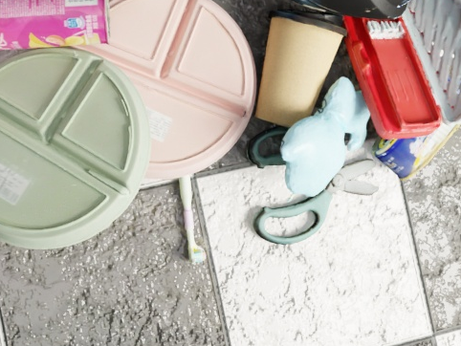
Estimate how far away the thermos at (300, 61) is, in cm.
102.0
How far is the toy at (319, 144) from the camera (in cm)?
99.6
